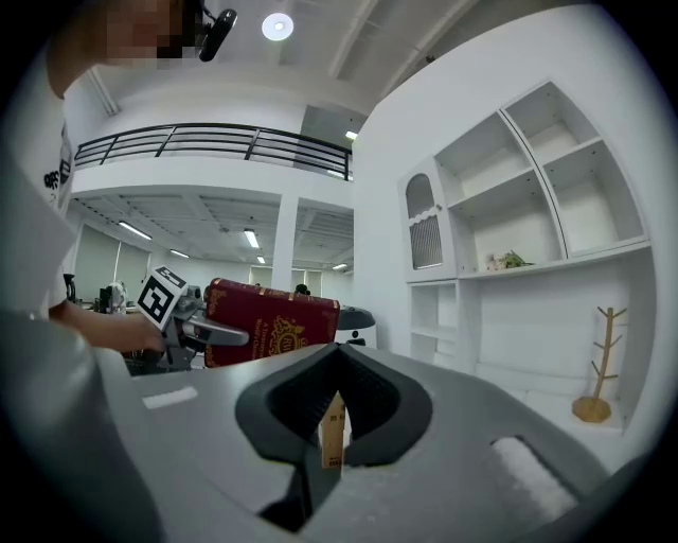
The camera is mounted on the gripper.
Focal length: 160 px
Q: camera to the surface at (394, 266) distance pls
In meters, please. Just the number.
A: 1.26
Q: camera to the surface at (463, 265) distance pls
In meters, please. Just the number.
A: 0.59
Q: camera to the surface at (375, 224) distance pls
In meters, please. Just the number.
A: 1.54
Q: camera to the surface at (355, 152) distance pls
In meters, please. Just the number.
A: 2.07
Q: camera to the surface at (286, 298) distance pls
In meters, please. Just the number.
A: 0.25
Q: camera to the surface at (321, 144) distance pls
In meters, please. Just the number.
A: 2.14
